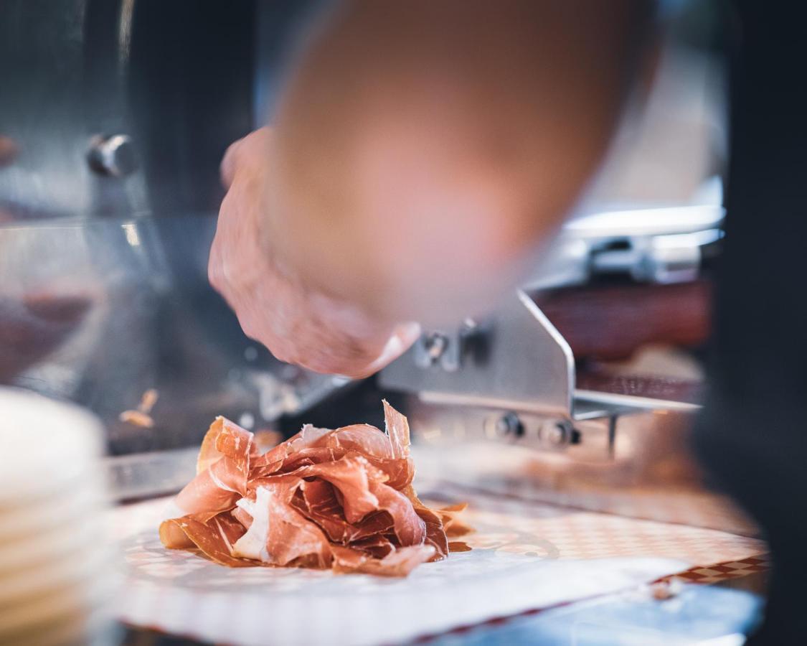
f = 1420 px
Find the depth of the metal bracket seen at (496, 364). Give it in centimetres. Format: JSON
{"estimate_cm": 86.1}
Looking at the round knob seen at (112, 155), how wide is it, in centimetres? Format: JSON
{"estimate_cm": 2.7}
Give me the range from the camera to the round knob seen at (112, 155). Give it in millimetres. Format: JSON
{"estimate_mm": 795}
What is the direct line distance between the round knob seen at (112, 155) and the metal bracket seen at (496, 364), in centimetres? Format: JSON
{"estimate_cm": 25.9}
